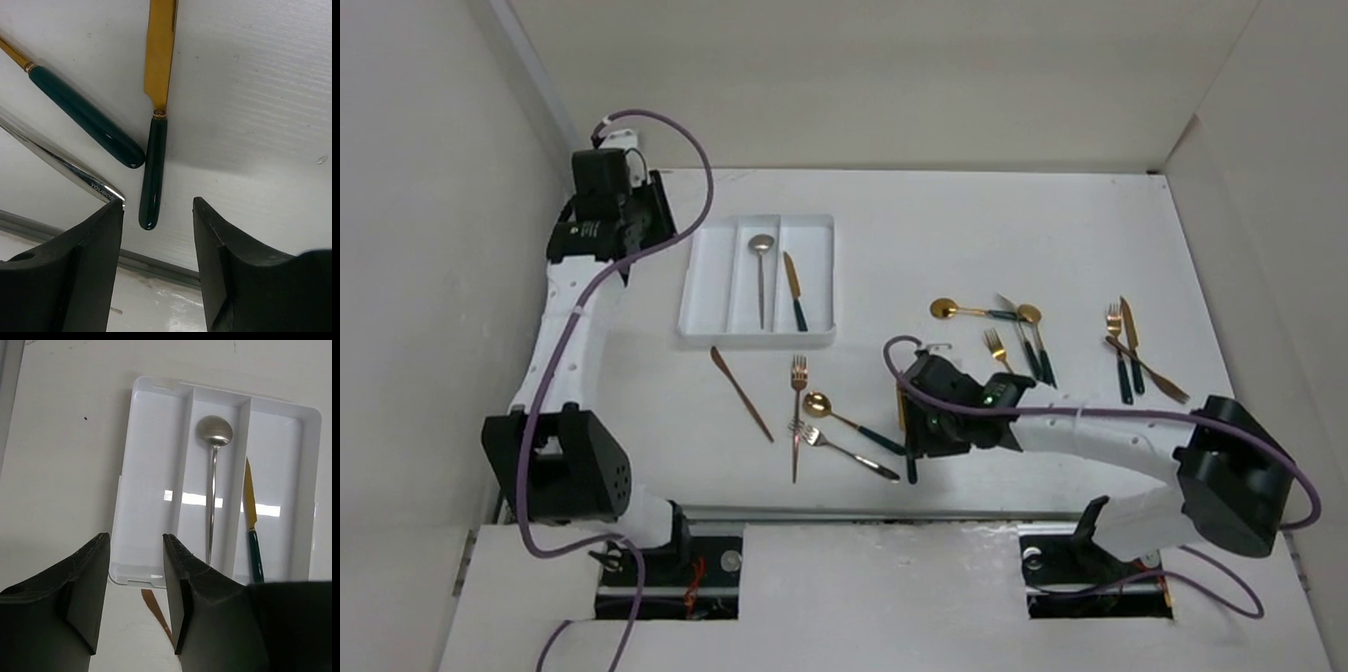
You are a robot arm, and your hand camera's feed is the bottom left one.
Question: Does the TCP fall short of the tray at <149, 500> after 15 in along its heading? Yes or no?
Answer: No.

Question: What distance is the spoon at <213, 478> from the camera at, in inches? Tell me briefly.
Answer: In this image, the depth of the spoon at <213, 478> is roughly 15.0 in.

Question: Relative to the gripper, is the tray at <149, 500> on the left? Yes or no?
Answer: No.

